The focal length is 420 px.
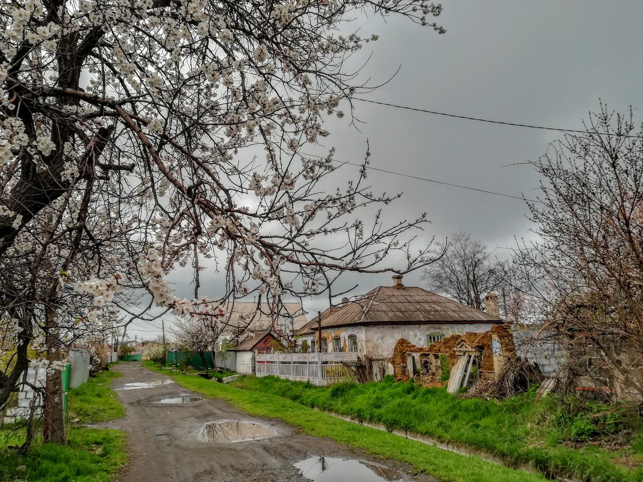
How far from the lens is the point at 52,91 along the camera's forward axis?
398 cm

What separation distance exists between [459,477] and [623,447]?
286 cm

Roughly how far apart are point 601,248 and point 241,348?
1160 inches

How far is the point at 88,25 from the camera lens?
163 inches

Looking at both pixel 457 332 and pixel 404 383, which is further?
pixel 457 332

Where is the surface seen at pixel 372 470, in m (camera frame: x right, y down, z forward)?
(0.90, 4.01, 7.39)

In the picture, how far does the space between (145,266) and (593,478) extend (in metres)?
7.25

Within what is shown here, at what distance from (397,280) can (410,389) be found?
11.3 meters

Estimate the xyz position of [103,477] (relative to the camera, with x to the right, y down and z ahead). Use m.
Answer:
(-3.72, 4.04, 7.24)

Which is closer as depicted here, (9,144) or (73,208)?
(9,144)

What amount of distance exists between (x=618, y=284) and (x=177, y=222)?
6682mm

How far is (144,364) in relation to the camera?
57000 millimetres

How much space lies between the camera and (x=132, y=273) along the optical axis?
13.4 ft

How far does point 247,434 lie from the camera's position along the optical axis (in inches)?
428

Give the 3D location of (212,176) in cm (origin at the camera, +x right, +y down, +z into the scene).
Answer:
(-92, -54, 355)

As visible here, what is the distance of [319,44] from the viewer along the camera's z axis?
17.3 ft

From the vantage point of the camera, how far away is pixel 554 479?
6969 mm

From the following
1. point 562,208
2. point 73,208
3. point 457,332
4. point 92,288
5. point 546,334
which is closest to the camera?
point 92,288

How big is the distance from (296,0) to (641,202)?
589 cm

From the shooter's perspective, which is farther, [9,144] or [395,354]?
[395,354]

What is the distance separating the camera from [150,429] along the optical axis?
1192 centimetres

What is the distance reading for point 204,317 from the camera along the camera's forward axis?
338 centimetres

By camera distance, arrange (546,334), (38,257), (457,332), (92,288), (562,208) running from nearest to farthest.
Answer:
(92,288) → (38,257) → (562,208) → (546,334) → (457,332)
